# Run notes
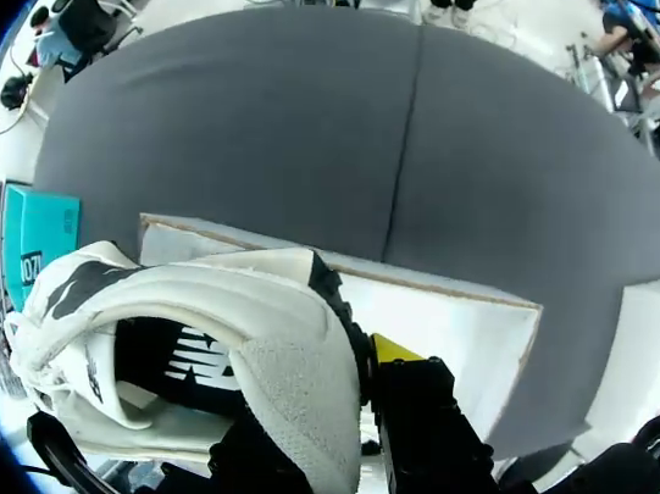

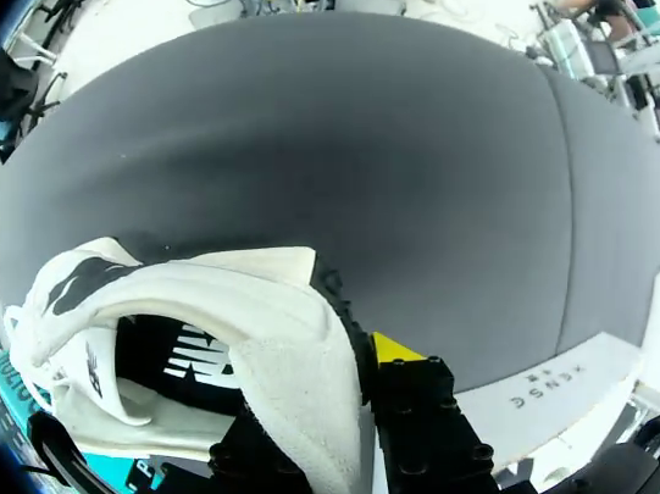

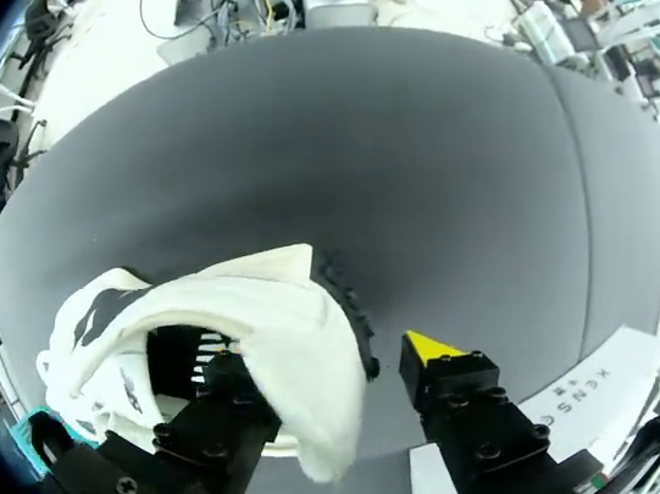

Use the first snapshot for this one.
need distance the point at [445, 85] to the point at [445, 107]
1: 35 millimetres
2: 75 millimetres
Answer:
1
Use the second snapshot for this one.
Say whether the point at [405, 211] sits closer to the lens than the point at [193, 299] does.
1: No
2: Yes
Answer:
1
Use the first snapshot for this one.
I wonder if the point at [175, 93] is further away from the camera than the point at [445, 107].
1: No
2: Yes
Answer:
2
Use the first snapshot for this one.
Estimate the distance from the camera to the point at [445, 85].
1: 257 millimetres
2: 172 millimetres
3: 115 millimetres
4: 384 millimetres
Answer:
1
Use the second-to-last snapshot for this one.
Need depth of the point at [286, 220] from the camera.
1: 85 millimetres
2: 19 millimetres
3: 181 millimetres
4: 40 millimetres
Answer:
3
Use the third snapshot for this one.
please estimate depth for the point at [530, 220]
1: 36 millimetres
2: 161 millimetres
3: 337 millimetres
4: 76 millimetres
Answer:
2
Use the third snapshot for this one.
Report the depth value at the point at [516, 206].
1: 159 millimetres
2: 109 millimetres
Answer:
1
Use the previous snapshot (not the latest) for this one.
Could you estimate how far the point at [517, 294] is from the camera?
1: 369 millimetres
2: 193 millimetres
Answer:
2
